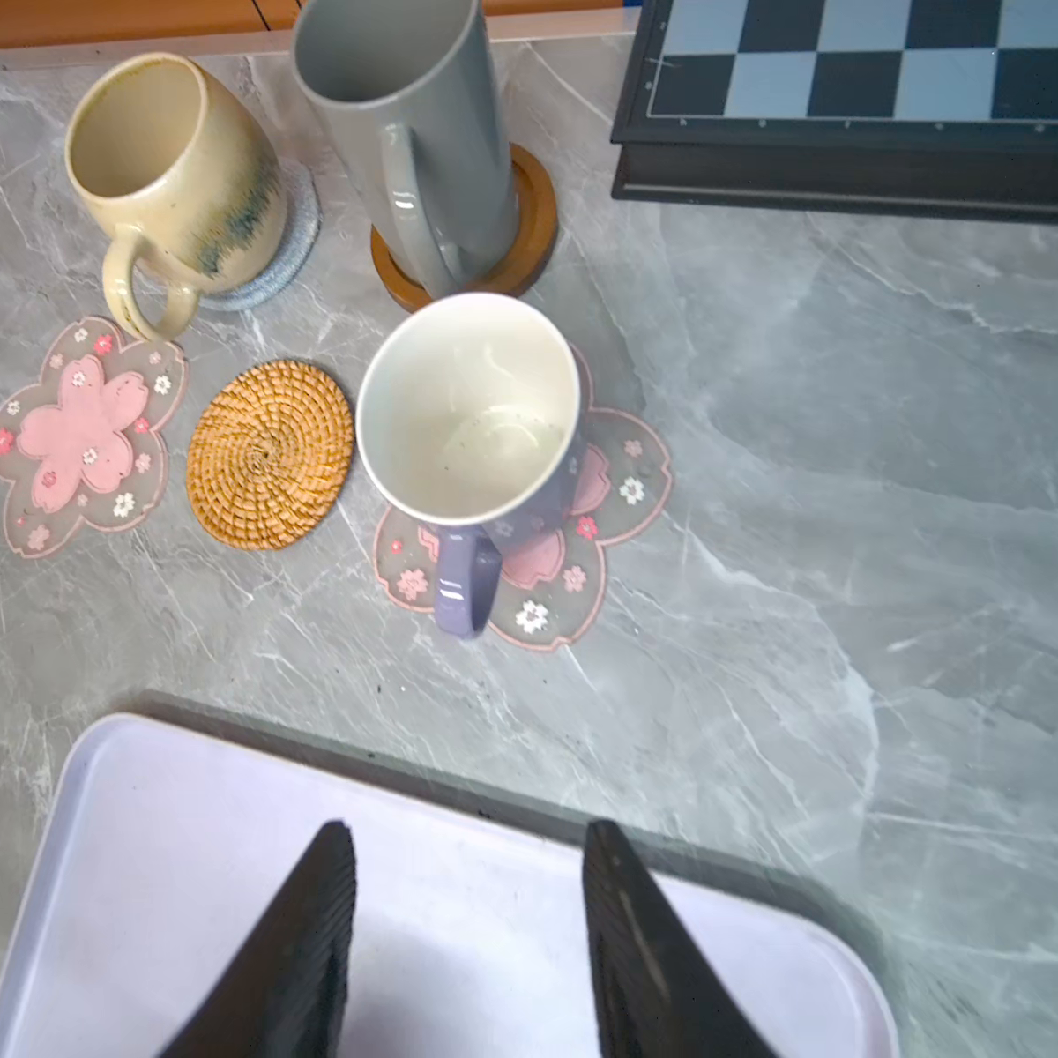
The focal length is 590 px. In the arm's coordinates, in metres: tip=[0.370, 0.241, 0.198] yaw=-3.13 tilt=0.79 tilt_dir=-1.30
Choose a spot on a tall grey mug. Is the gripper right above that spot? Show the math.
Tall grey mug: pixel (391, 60)
Going straight down, the gripper lands at: (577, 762)
Gap right in the picture: about -0.061 m
Gap up in the picture: about 0.281 m
Picture right, in the arm's axes = (cos(yaw), sin(yaw)) = (cos(-3.13), sin(-3.13)) = (-1.000, -0.012)
Picture up, in the arm's axes = (-sin(yaw), cos(yaw)) = (0.012, -1.000)
Move = gap right * picture right + gap up * picture up = -0.061 * (-1.000, -0.012) + 0.281 * (0.012, -1.000) = (0.064, -0.280) m
Goal = tip + move = (0.370, 0.241) + (0.064, -0.280) = (0.434, -0.039) m
Length of the move = sqrt(0.064^2 + (-0.280)^2) = 0.287 m
Lined up (within 0.02 m)? 0.287 >= 0.02, so no
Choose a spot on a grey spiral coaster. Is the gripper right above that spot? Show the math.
Grey spiral coaster: pixel (255, 292)
Going straight down, the gripper lands at: (577, 762)
Gap right in the picture: about -0.186 m
Gap up in the picture: about 0.253 m
Picture right, in the arm's axes = (cos(yaw), sin(yaw)) = (cos(-3.13), sin(-3.13)) = (-1.000, -0.012)
Picture up, in the arm's axes = (-sin(yaw), cos(yaw)) = (0.012, -1.000)
Move = gap right * picture right + gap up * picture up = -0.186 * (-1.000, -0.012) + 0.253 * (0.012, -1.000) = (0.189, -0.251) m
Goal = tip + move = (0.370, 0.241) + (0.189, -0.251) = (0.559, -0.010) m
Length of the move = sqrt(0.189^2 + (-0.251)^2) = 0.314 m
Lined up (within 0.02 m)? 0.314 >= 0.02, so no
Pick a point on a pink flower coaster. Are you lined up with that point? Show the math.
Pink flower coaster: pixel (72, 443)
Going straight down, the gripper lands at: (577, 762)
Gap right in the picture: about -0.313 m
Gap up in the picture: about 0.173 m
Picture right, in the arm's axes = (cos(yaw), sin(yaw)) = (cos(-3.13), sin(-3.13)) = (-1.000, -0.012)
Picture up, in the arm's axes = (-sin(yaw), cos(yaw)) = (0.012, -1.000)
Move = gap right * picture right + gap up * picture up = -0.313 * (-1.000, -0.012) + 0.173 * (0.012, -1.000) = (0.315, -0.169) m
Goal = tip + move = (0.370, 0.241) + (0.315, -0.169) = (0.685, 0.072) m
Length of the move = sqrt(0.315^2 + (-0.169)^2) = 0.357 m
Lined up (within 0.02 m)? 0.357 >= 0.02, so no
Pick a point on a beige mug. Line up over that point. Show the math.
Beige mug: pixel (167, 182)
Going straight down, the gripper lands at: (577, 762)
Gap right in the picture: about -0.175 m
Gap up in the picture: about 0.247 m
Picture right, in the arm's axes = (cos(yaw), sin(yaw)) = (cos(-3.13), sin(-3.13)) = (-1.000, -0.012)
Picture up, in the arm's axes = (-sin(yaw), cos(yaw)) = (0.012, -1.000)
Move = gap right * picture right + gap up * picture up = -0.175 * (-1.000, -0.012) + 0.247 * (0.012, -1.000) = (0.178, -0.245) m
Goal = tip + move = (0.370, 0.241) + (0.178, -0.245) = (0.548, -0.004) m
Length of the move = sqrt(0.178^2 + (-0.245)^2) = 0.303 m
Lined up to begin with (within 0.02 m)? 0.303 >= 0.02, so no
